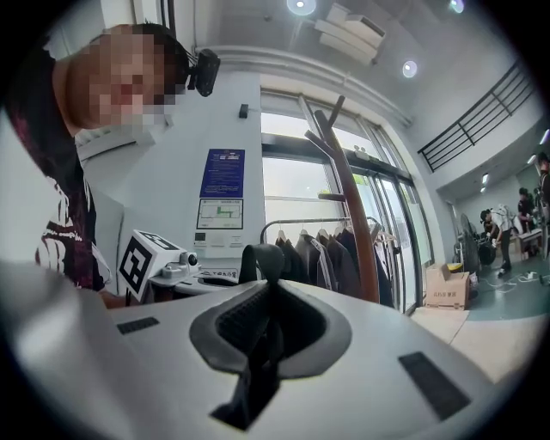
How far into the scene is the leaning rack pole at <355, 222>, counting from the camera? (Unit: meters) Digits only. 0.235
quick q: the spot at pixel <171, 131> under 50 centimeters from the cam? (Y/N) N
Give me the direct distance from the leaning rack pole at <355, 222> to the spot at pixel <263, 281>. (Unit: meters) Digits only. 0.221
